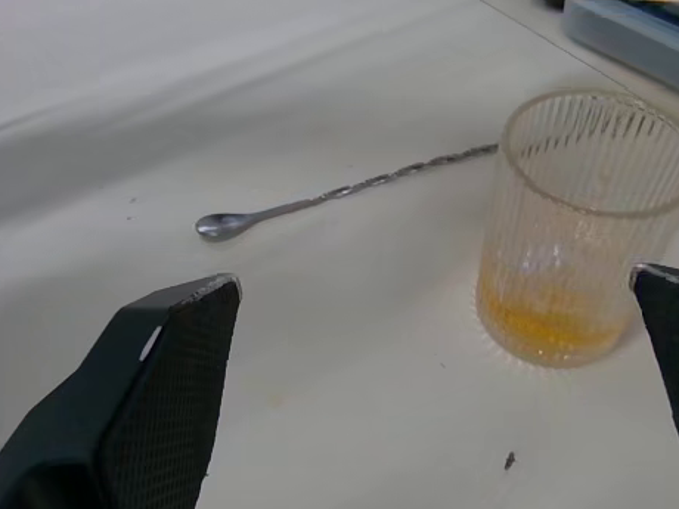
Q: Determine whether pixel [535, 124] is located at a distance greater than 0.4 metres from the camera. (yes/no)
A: No.
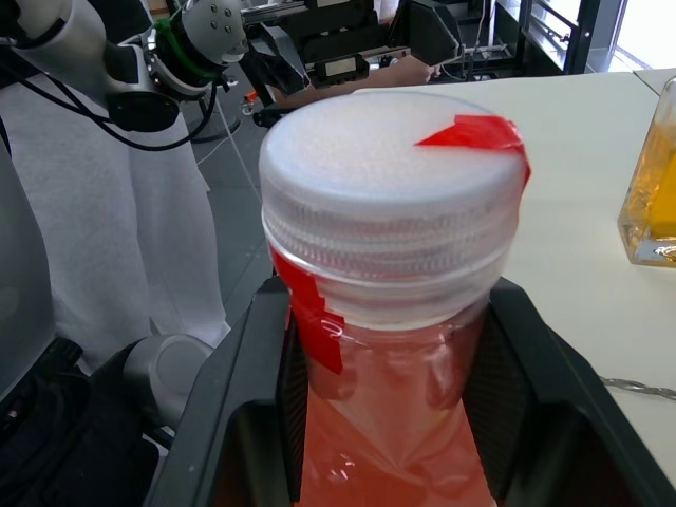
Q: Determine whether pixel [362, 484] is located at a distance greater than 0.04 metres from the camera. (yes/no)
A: Yes.
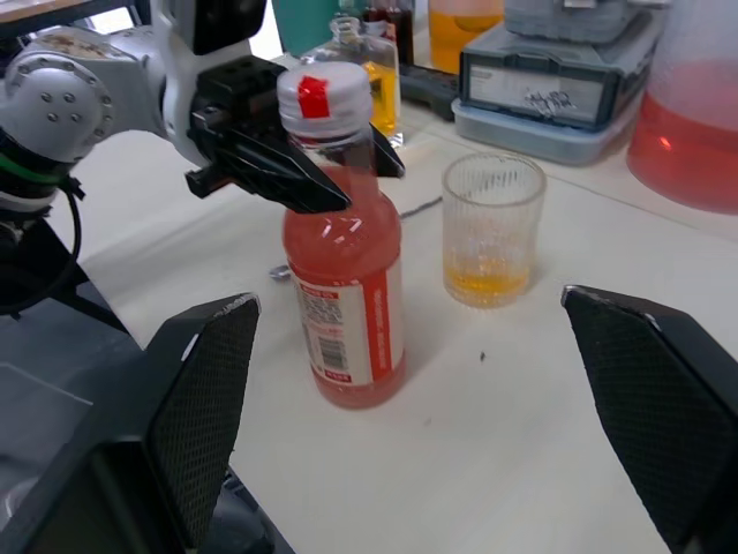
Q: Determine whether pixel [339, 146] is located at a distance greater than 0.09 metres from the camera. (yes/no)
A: Yes.
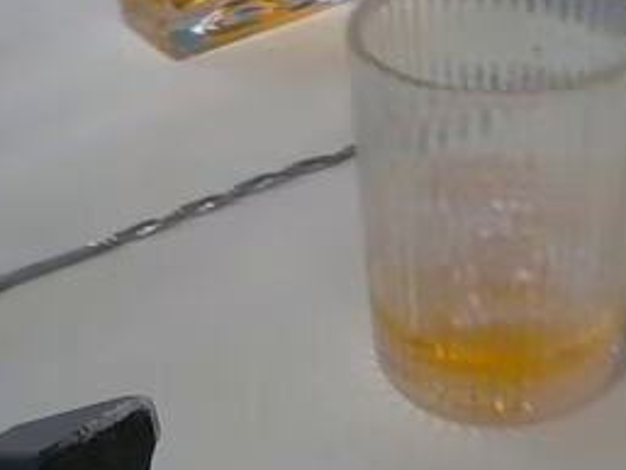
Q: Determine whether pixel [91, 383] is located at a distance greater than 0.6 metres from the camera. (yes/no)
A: No.
